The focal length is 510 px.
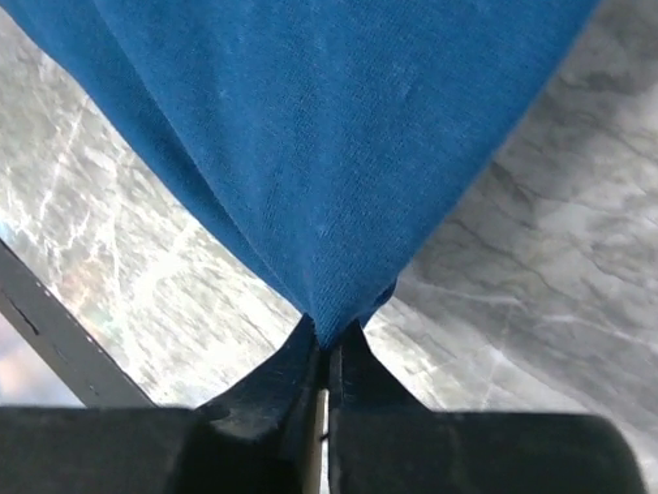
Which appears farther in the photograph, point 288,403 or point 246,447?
point 288,403

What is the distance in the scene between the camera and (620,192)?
110mm

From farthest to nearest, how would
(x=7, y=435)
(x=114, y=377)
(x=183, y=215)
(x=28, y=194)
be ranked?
(x=114, y=377), (x=28, y=194), (x=183, y=215), (x=7, y=435)

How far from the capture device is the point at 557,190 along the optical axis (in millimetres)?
119

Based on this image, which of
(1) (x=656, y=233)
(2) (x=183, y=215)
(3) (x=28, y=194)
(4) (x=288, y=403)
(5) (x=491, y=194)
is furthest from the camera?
(3) (x=28, y=194)

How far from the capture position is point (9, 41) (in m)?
0.257

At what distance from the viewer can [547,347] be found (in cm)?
13.9

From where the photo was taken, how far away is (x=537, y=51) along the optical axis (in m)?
0.101

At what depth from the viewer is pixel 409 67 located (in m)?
0.111

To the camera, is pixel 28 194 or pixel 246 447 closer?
pixel 246 447

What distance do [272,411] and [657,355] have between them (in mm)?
100

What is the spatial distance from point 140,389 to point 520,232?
0.320 meters

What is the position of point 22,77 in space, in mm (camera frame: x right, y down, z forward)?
(-155, -86, 265)

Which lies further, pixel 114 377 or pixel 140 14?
pixel 114 377

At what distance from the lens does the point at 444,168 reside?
0.116 m

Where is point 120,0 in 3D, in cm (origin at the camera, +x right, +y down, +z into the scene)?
(-5.9, -6.9, 14.6)

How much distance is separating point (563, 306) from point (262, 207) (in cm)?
8.5

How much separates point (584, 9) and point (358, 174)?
0.056m

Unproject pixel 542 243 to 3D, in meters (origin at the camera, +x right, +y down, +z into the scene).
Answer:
(0.054, -0.001, 0.127)

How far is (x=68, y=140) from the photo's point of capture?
0.867 feet

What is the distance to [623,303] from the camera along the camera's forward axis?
0.120 metres

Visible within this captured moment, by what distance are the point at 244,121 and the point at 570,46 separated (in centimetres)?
8.1

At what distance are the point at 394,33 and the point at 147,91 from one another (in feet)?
0.294
